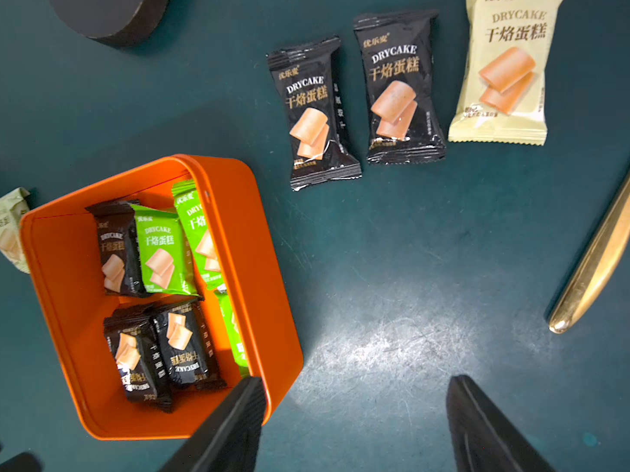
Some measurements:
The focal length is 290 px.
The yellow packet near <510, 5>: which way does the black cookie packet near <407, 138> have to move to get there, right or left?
right
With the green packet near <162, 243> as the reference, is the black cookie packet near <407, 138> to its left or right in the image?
right
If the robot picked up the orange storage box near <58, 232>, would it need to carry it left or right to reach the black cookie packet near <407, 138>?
right
